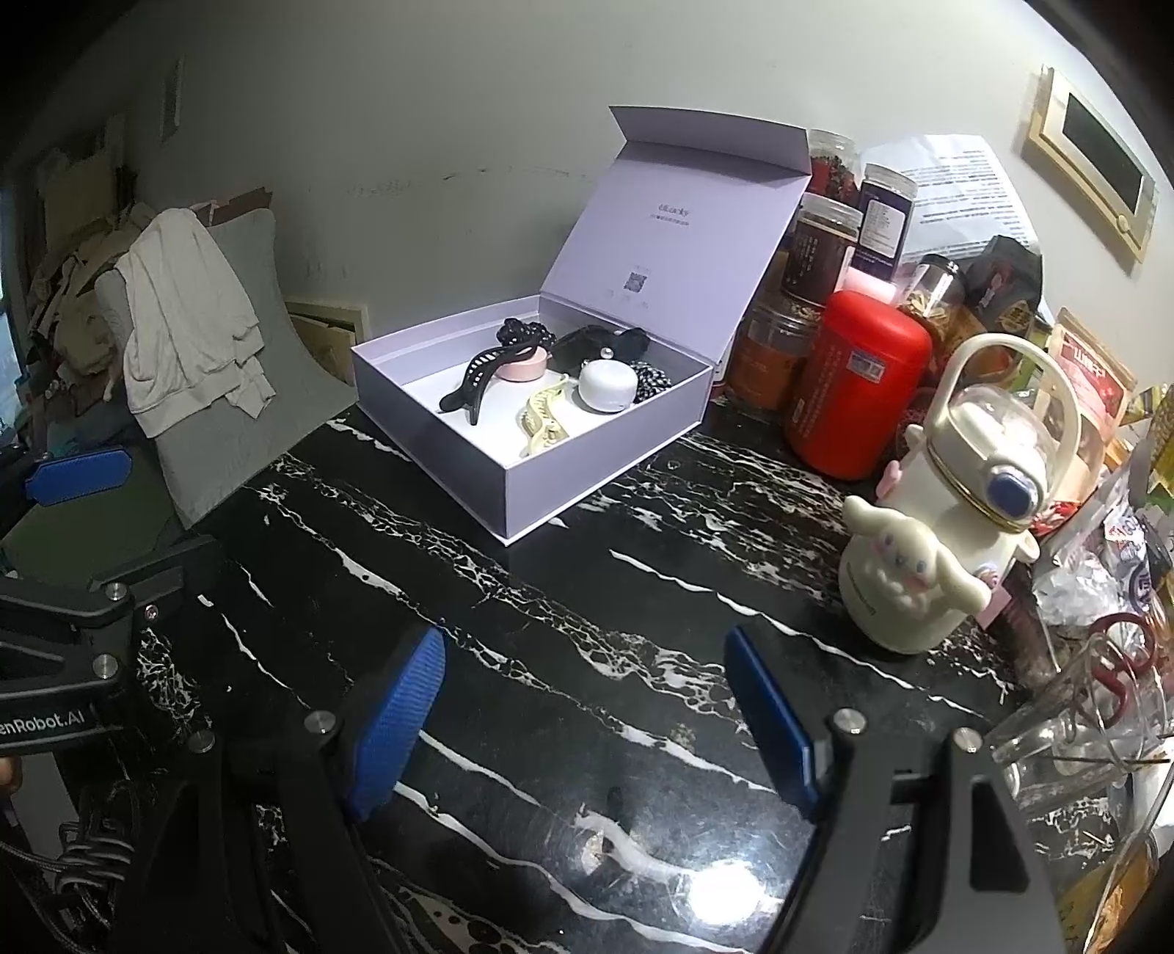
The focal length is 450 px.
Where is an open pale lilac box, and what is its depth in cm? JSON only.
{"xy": [610, 463], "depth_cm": 31.7}
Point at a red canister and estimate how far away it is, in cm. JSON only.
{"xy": [855, 382], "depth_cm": 30.3}
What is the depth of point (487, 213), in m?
0.59
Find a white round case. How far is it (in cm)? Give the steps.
Location: (607, 386)
Edges: (577, 381), (636, 391)
Size in pixels = sqrt((636 - 577)^2 + (391 - 381)^2) = 60 px
Real size ≈ 5.1 cm
Depth = focal length * real size / size in pixels = 450 * 5.1 / 60 = 38.2 cm
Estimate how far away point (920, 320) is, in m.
0.29
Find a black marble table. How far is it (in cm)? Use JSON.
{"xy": [514, 602], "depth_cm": 24.7}
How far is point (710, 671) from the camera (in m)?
0.23
